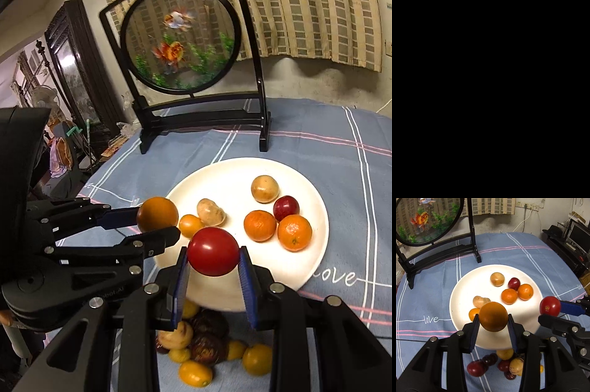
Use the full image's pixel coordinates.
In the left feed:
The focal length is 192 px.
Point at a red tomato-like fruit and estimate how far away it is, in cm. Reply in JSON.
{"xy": [213, 251], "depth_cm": 10.2}
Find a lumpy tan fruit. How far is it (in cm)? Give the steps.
Position in the image: (211, 213)
Endpoints: (198, 203), (221, 224)
Size in pixels = √((221 − 198)² + (224 − 203)²) = 31 px
Actual size ≈ 4.6 cm
Depth = focal length × actual size / size in pixels = 192 × 4.6 / 31 = 28.5 cm
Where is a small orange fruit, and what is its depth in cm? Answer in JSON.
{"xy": [190, 226], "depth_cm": 27.0}
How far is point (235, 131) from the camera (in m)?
0.466
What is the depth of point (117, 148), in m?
1.198
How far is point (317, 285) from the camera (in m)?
0.204
